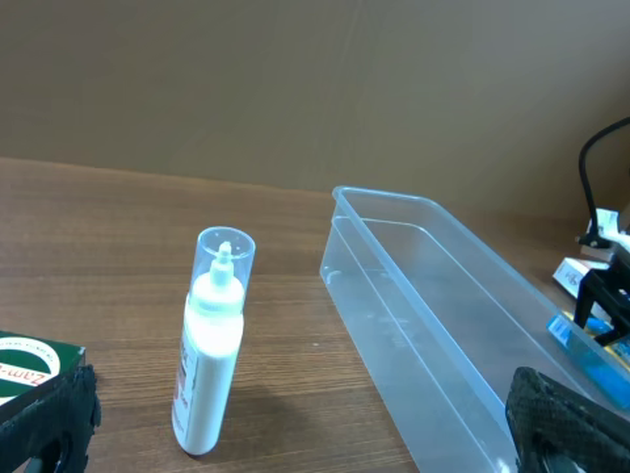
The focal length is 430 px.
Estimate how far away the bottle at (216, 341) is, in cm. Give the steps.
True size: about 2.9 cm
Endpoints: (183, 337), (239, 345)
Size in the image = sqrt((239 - 183)^2 + (345 - 337)^2) = 57 px
Distance from the camera = focal length * true size / size in the image = 430 * 2.9 / 57 = 21.9 cm
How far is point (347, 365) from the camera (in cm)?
36.3
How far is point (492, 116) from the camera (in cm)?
69.9
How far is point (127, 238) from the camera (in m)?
0.440
